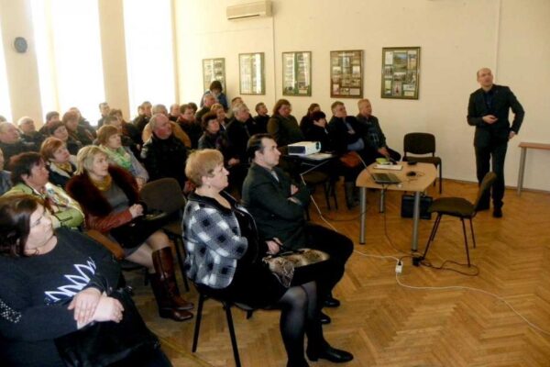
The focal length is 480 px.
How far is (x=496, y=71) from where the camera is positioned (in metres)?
6.51

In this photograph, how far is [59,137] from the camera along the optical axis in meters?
5.21

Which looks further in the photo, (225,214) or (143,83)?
(143,83)

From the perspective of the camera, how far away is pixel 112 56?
337 inches

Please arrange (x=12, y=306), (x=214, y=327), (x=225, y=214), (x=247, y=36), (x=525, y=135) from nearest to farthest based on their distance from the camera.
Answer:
(x=12, y=306)
(x=225, y=214)
(x=214, y=327)
(x=525, y=135)
(x=247, y=36)

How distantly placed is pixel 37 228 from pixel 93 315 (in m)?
0.41

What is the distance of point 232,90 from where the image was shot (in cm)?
975

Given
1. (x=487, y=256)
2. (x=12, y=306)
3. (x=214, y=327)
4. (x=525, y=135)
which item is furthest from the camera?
(x=525, y=135)

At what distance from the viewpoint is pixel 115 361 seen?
1.82 meters

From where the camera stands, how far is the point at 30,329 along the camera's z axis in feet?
5.79

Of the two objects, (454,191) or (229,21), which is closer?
(454,191)

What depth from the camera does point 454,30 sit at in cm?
677

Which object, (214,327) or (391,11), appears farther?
(391,11)

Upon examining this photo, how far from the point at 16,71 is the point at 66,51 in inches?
51.2

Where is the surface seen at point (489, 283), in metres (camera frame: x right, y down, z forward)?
(1.69, 0.79, 3.76)

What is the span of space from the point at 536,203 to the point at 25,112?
24.2ft

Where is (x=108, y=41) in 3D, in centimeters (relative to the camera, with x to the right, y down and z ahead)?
(-296, -252, 849)

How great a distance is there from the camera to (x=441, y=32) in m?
6.88

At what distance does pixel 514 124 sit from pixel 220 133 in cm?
345

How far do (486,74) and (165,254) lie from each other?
400cm

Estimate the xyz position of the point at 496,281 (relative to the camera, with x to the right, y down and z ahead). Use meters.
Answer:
(1.77, 0.78, 3.81)

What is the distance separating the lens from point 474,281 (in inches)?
150

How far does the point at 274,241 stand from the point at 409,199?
8.30 feet
